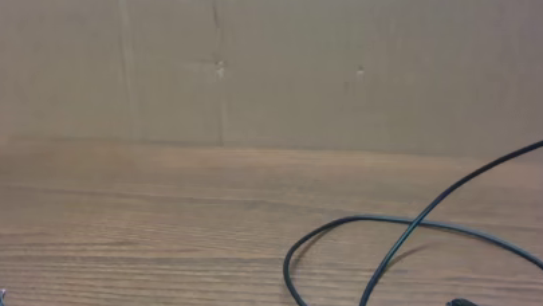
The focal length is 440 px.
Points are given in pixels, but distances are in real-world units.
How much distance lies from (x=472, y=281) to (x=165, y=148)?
0.439 metres

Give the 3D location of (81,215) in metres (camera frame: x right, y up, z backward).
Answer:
(-0.217, -0.071, -0.477)

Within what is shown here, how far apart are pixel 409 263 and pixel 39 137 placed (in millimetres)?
606

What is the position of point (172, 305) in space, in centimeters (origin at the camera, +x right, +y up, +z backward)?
(-8.2, -12.5, -35.0)

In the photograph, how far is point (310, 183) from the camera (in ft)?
1.780

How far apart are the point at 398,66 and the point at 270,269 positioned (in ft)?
1.076

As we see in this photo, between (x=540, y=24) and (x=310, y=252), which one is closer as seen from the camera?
(x=310, y=252)

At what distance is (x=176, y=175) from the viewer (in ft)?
1.857

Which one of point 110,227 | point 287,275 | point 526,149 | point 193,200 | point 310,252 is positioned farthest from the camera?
point 526,149

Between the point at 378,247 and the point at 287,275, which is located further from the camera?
the point at 378,247

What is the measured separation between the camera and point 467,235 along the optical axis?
17.33 inches

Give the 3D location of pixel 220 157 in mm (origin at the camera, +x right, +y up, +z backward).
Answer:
(-73, -7, -613)

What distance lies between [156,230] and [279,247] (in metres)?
0.133

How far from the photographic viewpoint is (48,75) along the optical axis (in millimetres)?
657

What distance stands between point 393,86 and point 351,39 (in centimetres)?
8.3

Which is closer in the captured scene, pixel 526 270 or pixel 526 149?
pixel 526 270

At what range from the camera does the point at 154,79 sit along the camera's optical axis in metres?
0.634

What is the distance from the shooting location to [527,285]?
37.6 centimetres

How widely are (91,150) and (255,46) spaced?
29.5 centimetres

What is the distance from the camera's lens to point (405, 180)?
548mm

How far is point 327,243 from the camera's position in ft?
1.406

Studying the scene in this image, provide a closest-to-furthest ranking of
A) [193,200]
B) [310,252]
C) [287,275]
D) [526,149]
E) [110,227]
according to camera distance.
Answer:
[287,275] < [310,252] < [110,227] < [193,200] < [526,149]

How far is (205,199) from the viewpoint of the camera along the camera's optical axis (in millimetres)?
510
